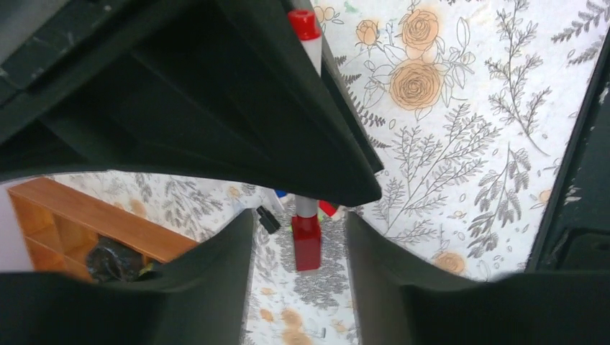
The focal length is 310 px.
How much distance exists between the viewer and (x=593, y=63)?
20.5 centimetres

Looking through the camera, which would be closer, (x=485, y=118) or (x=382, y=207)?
(x=485, y=118)

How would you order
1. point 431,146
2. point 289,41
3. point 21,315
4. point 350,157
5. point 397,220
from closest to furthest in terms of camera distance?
1. point 21,315
2. point 289,41
3. point 350,157
4. point 431,146
5. point 397,220

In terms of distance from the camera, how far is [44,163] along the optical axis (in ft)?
0.288

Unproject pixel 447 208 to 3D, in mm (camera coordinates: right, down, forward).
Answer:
(128, 29, 278)

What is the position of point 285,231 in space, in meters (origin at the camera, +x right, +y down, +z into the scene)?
(-0.023, 0.063, 0.355)

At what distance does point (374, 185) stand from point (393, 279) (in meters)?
0.038

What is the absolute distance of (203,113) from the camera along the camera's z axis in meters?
0.084

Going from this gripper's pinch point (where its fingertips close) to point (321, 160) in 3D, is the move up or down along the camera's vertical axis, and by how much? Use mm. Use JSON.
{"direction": "up", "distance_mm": 23}

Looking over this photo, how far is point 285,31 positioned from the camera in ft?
0.218

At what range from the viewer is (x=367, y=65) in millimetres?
255

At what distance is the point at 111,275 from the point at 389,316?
0.481m

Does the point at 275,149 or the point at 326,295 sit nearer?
the point at 275,149

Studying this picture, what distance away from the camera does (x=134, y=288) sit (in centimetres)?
4.2

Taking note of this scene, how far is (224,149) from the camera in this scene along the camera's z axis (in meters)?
0.094

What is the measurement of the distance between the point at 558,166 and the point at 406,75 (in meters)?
0.136

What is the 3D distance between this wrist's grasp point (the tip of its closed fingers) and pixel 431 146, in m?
0.163

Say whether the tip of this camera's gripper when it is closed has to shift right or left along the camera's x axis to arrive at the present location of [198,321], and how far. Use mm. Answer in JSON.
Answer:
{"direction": "left", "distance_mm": 21}

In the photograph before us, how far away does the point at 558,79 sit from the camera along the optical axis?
0.214 metres

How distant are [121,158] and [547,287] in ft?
0.323

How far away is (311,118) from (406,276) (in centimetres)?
4.6

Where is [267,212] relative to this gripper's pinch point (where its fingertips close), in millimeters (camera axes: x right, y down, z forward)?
(-41, 23, 200)

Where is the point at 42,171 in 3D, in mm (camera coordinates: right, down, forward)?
(-76, -1, 88)

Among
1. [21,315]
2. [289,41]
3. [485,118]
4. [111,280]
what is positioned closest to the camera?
[21,315]

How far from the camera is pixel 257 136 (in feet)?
0.292

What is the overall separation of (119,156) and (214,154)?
0.026 metres

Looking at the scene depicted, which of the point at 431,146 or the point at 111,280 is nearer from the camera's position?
the point at 431,146
